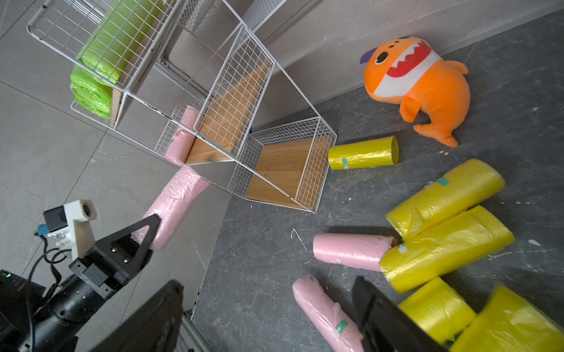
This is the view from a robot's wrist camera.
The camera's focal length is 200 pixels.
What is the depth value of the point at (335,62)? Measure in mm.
511 mm, roughly.
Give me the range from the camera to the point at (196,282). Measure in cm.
The depth is 73.4 cm.
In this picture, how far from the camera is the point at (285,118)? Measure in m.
Roughly 0.716 m from the viewpoint.
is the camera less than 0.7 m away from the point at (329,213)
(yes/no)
yes
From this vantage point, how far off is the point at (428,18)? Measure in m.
Somewhere near 0.377 m.
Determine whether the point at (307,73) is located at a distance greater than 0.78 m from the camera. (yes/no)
no
